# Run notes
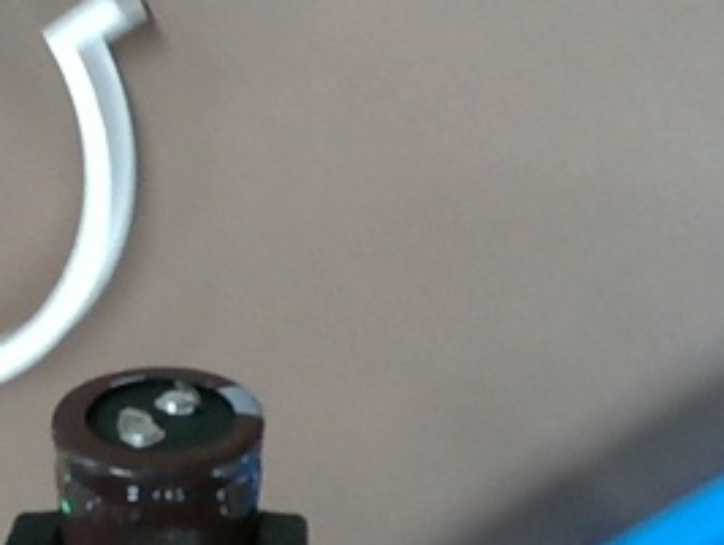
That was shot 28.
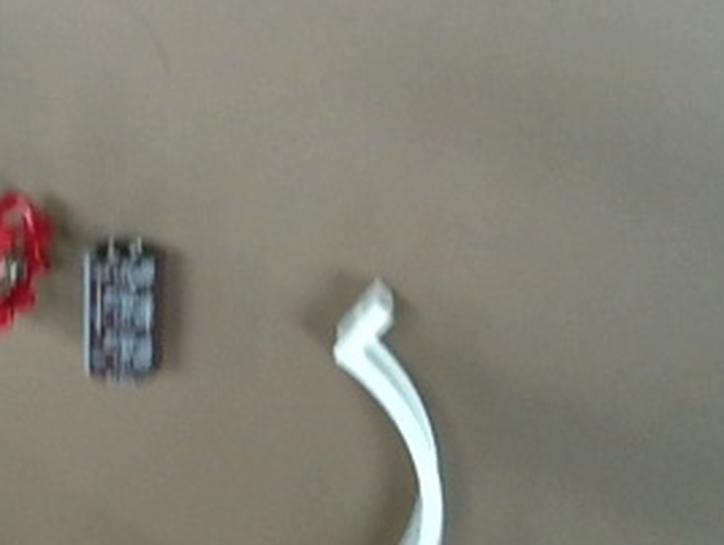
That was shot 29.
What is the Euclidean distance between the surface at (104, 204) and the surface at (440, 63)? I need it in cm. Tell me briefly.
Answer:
Around 13.3 cm.
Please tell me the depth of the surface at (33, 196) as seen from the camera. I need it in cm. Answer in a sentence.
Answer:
The surface at (33, 196) sits about 38.3 cm away.
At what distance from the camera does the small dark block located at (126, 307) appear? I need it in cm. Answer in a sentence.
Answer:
It's roughly 36.8 cm from the lens.
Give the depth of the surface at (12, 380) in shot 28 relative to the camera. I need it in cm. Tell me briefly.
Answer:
About 36.9 cm from the camera.
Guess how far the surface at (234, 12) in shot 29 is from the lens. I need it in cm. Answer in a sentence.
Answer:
Its depth is about 36.2 cm.
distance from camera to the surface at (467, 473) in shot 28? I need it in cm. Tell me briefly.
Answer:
Roughly 36.0 cm from the viewpoint.
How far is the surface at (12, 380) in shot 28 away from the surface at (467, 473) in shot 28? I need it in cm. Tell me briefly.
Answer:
Best guess: 16.2 cm.
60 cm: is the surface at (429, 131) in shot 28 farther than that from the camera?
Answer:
No
